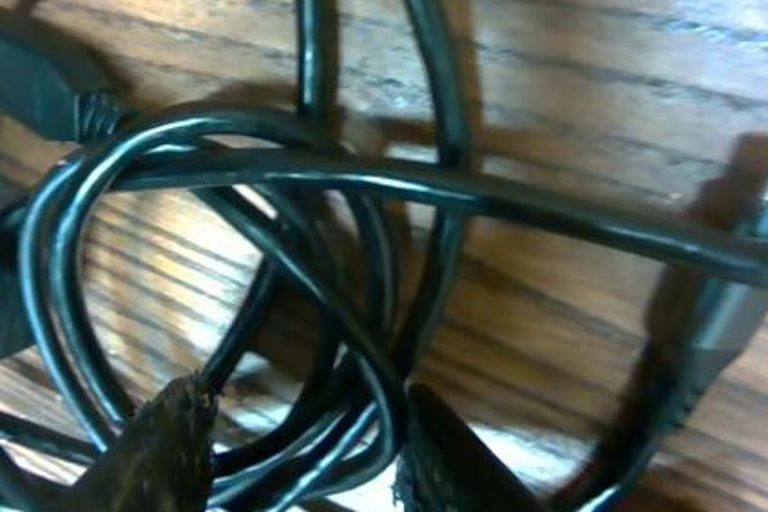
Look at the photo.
the plug at pixel (42, 82) depth along approach from the fingertips: 2.0 cm.
pre-approach fingertip alignment for the plug at pixel (42, 82): Left: 4.3 cm, up: 4.9 cm.
